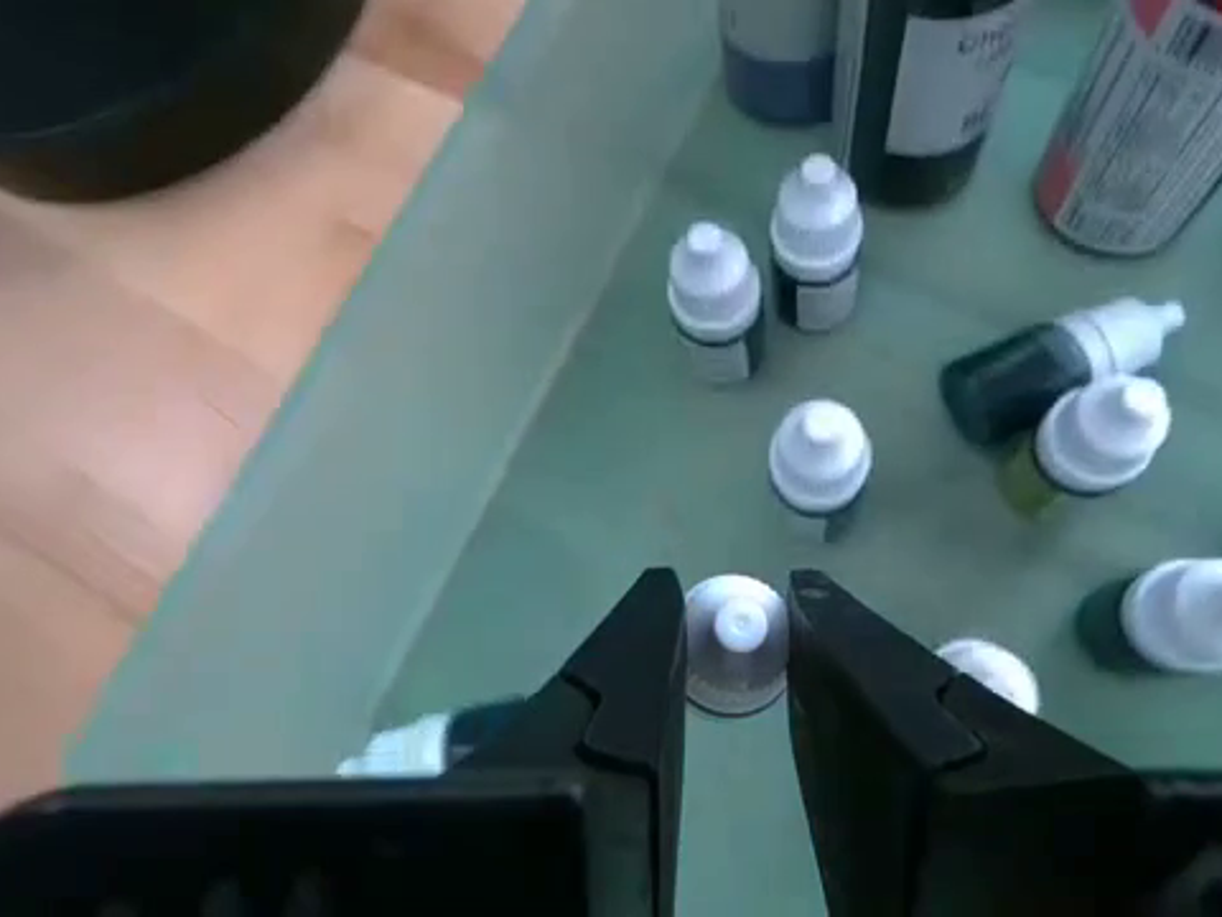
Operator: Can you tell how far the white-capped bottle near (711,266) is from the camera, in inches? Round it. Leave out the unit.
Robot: 6
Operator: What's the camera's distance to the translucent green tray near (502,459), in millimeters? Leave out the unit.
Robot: 192
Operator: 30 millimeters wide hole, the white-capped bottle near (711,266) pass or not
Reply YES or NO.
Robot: YES
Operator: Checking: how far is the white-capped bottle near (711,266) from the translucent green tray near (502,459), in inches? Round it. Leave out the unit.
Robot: 3
